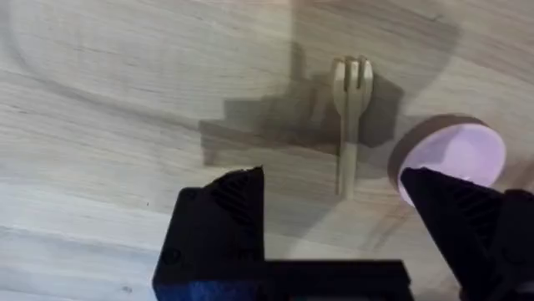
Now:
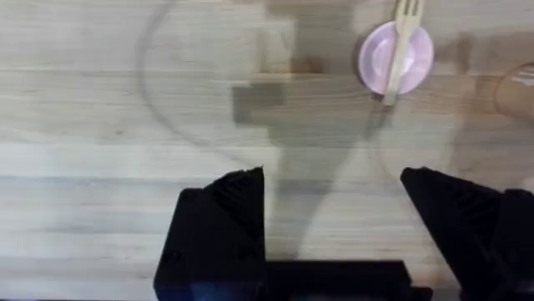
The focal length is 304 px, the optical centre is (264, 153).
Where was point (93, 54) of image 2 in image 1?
out of view
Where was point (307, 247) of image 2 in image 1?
out of view
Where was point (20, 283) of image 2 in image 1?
out of view
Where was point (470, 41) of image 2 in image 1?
out of view
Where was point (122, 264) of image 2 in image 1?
out of view
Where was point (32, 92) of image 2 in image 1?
out of view
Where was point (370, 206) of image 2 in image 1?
hidden
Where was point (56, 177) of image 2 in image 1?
out of view
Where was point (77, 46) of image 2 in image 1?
out of view
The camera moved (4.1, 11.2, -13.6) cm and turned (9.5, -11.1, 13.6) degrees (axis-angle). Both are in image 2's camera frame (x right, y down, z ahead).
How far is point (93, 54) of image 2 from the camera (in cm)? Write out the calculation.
Same point in image 1: out of view, so can't triangulate
Depth ≈ 34.3 cm
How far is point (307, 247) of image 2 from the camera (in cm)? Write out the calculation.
Same point in image 1: out of view, so can't triangulate
Depth ≈ 44.4 cm
